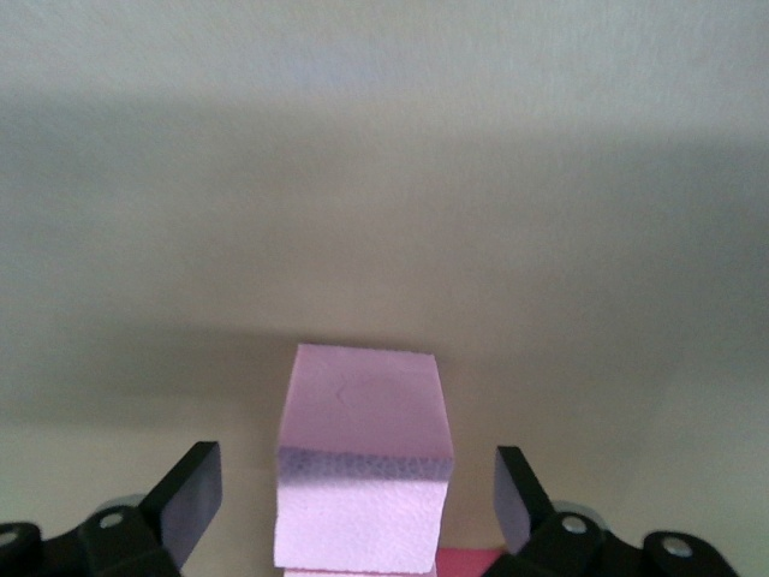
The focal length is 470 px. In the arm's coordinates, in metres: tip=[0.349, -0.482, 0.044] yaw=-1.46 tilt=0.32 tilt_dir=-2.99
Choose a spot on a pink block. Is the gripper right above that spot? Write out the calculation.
Pink block: at (362, 410)
Spot straight below the gripper: (359, 469)
Offset right in the picture ≈ 0.002 m
Offset up in the picture ≈ 0.016 m
Picture right, in the arm's axes = (cos(yaw), sin(yaw)) = (cos(-1.46), sin(-1.46)) = (0.111, -0.994)
Picture up, in the arm's axes = (-sin(yaw), cos(yaw)) = (0.994, 0.111)
Move = offset right × picture right + offset up × picture up = 0.002 × (0.111, -0.994) + 0.016 × (0.994, 0.111) = (0.016, 0.000) m
Goal = tip + move = (0.349, -0.482) + (0.016, 0.000) = (0.365, -0.482) m
Distance to move = √(0.016² + 0.000²) = 0.016 m
Lined up (within 0.02 m)? 0.016 < 0.02, so yes
